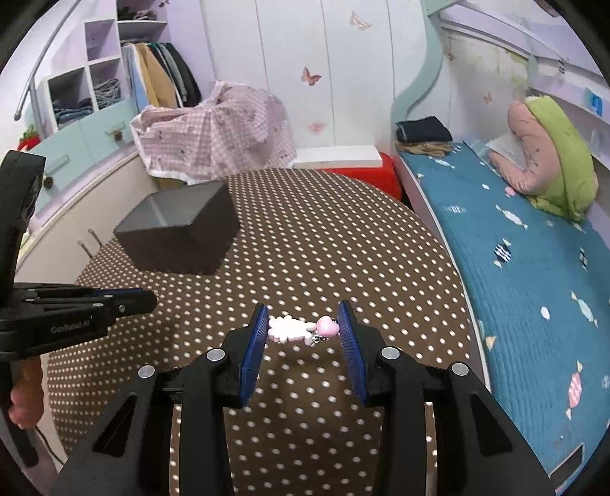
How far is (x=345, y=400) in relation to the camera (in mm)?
140

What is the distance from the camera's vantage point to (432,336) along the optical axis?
16.2 centimetres

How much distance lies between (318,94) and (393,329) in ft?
5.096

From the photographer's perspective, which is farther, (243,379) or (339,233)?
(339,233)

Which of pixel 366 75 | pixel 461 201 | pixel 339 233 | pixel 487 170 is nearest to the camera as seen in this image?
pixel 339 233

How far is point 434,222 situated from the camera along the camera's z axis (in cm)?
77.5

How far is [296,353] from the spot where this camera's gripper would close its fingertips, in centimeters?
6.0

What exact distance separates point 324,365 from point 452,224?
2.475 feet

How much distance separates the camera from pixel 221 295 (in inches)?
8.98

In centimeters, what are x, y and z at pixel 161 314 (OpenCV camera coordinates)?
(-15.0, 6.5, 21.8)

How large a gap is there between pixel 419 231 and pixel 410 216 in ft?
0.112

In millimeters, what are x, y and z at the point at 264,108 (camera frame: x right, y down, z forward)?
(-198, -791, 1097)

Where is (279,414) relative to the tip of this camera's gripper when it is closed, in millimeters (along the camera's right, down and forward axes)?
(-16, 75, 9)

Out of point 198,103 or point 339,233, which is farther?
point 198,103

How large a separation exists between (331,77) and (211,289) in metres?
1.518

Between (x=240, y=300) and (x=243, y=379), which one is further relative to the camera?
(x=240, y=300)

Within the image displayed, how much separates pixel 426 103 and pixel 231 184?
146.4cm

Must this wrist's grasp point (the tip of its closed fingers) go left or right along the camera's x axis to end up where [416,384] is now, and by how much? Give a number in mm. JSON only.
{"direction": "right", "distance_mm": 34}

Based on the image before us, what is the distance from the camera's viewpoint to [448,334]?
0.159 m

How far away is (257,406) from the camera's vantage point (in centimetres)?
14.4

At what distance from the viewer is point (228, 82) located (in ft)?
3.941

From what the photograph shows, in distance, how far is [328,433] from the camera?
0.124m

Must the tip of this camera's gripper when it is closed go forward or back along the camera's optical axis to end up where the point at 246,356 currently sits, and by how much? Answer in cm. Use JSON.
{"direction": "back", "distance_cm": 5.2}

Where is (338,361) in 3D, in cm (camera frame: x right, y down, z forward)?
(2.9, 8.0, 16.3)

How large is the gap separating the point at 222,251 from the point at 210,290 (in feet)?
0.173

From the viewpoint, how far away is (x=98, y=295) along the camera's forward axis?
0.121 m

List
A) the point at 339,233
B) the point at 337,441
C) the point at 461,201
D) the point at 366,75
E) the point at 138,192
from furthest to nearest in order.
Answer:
the point at 366,75, the point at 138,192, the point at 461,201, the point at 339,233, the point at 337,441
